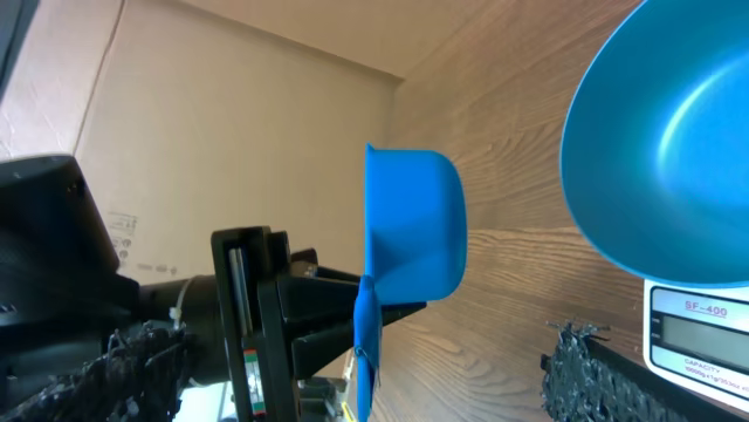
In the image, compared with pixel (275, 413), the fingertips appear higher.
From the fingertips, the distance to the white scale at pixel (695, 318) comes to 0.26 meters.
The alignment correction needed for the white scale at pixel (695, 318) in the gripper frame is 0.21 meters right and 0.09 meters down.
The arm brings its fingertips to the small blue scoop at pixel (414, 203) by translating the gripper 0.02 meters right, 0.00 meters up and 0.09 meters forward.
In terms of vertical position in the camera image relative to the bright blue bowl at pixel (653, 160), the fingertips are further down.
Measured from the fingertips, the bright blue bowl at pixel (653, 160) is 0.27 meters away.
